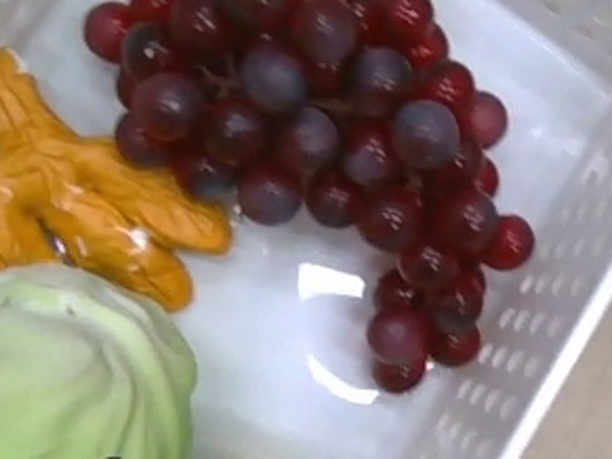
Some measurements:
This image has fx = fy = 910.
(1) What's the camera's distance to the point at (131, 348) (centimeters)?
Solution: 25.2 centimeters
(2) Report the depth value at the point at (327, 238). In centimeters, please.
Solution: 34.0 centimeters
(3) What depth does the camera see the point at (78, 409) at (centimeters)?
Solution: 23.1 centimeters
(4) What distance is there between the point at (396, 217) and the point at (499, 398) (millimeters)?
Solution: 66 millimeters
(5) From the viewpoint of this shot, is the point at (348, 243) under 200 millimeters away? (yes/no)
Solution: no
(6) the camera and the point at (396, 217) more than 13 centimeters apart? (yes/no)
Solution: yes
